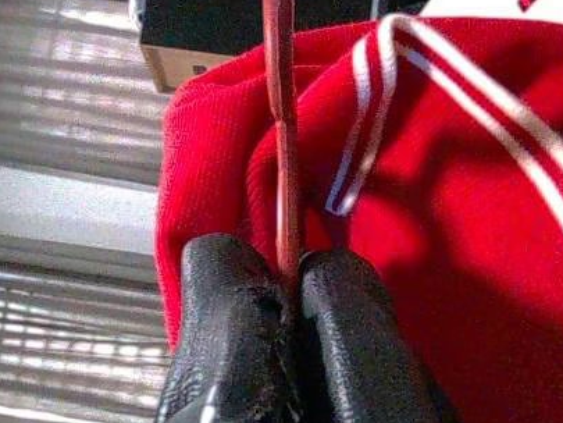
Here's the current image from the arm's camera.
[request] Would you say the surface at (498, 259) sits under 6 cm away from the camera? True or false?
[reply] false
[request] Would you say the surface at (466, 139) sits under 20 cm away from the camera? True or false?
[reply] true
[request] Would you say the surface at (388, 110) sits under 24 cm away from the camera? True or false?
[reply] true
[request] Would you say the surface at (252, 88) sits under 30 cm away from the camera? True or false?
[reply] true
